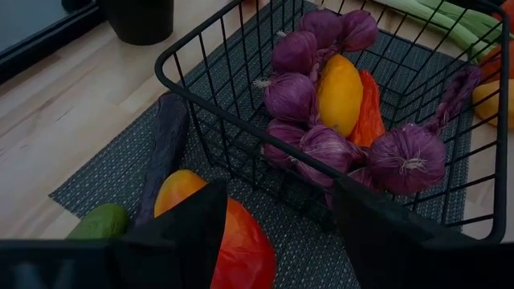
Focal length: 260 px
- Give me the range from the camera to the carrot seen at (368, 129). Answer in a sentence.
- It's roughly 27.2 cm from the lens.
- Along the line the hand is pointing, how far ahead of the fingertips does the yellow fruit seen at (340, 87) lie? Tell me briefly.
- 17.8 cm from the fingertips.
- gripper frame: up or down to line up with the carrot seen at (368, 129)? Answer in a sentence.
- It's down in the gripper's frame.
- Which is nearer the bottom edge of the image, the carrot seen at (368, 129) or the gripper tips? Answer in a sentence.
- The gripper tips are closer to the bottom edge than the carrot seen at (368, 129).
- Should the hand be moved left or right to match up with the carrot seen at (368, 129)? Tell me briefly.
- Right, no doubt.
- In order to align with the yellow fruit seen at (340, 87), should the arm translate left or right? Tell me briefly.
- Hmm, right.
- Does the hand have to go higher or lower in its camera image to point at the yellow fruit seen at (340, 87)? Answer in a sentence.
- Move up in the image.
